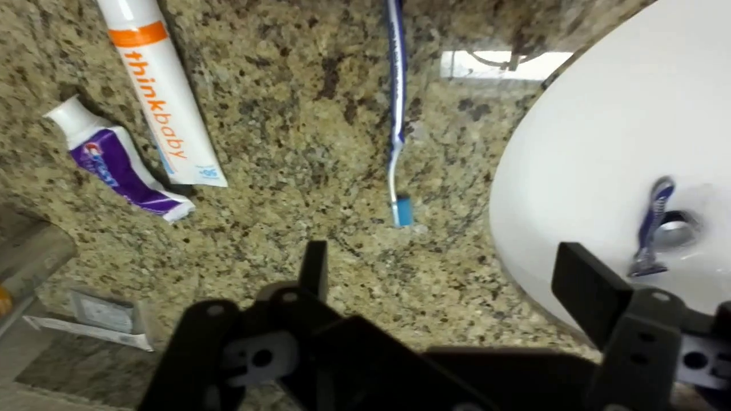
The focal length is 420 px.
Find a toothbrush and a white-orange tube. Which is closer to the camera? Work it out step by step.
Toothbrush: pixel (397, 56), depth ≈ 25.8 cm
White-orange tube: pixel (166, 72), depth ≈ 29.1 cm
Compare the depths: 25.8 < 29.1
Answer: toothbrush
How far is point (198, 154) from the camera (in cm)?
33.6
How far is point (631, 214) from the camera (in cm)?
32.6
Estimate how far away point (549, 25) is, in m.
0.240
